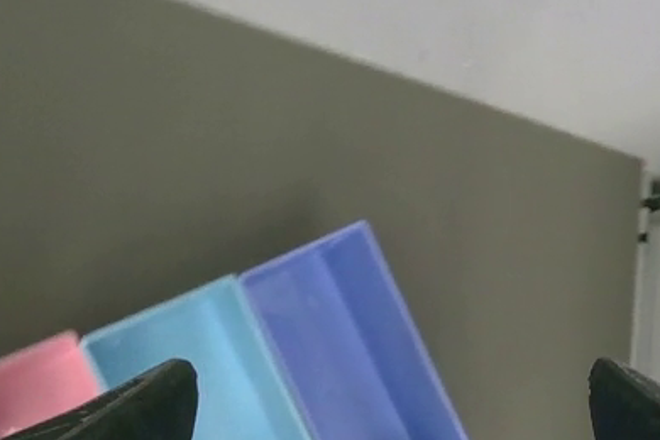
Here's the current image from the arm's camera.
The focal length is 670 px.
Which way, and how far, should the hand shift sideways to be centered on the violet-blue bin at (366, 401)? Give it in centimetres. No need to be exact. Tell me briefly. That's 2 centimeters left.
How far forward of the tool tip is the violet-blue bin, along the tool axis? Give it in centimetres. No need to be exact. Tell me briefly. It's 13 centimeters.
